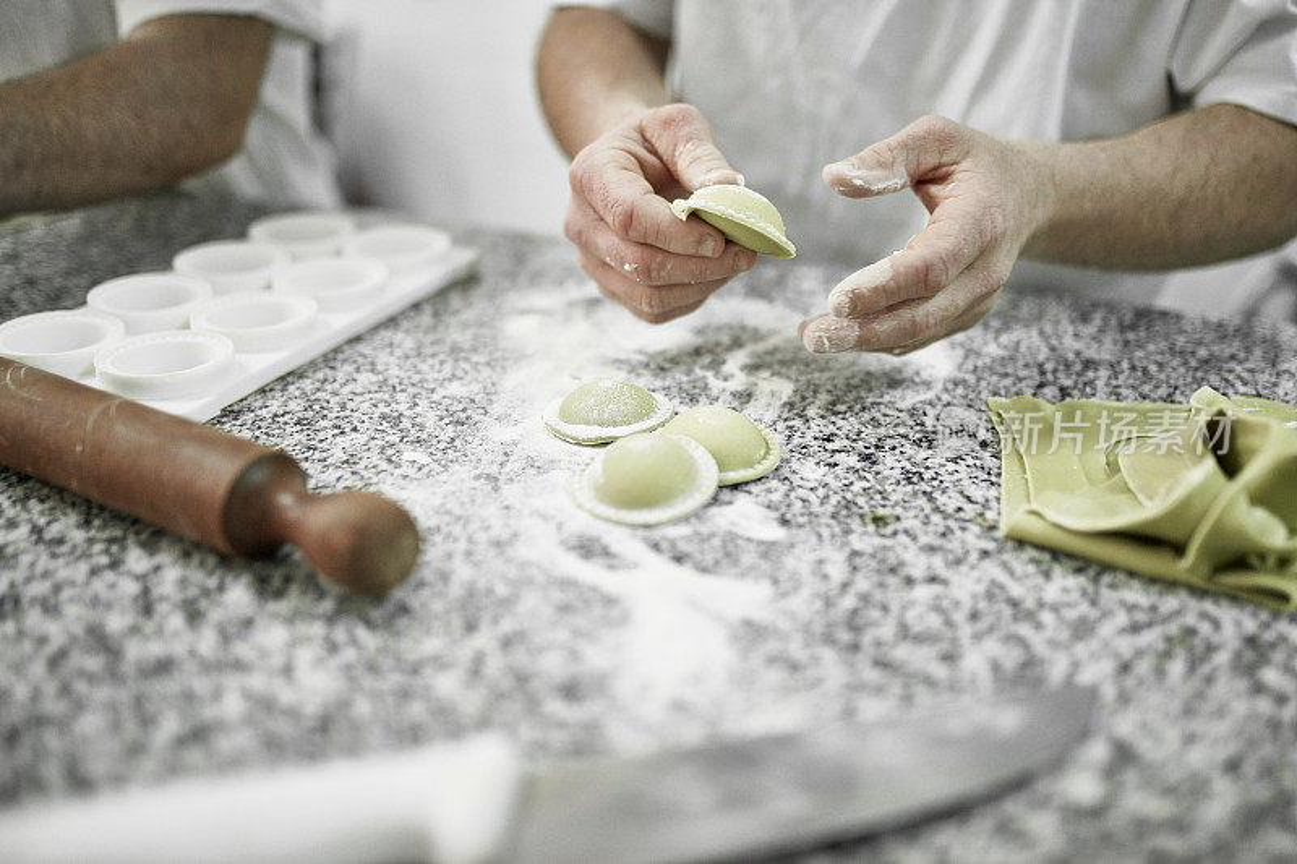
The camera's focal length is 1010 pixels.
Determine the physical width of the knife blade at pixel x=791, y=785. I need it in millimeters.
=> 37 millimeters
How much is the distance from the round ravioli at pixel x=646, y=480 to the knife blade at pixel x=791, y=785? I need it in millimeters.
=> 158 millimeters
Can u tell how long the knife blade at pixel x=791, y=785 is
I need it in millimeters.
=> 188 millimeters
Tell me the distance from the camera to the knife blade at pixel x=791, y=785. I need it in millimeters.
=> 331 millimeters
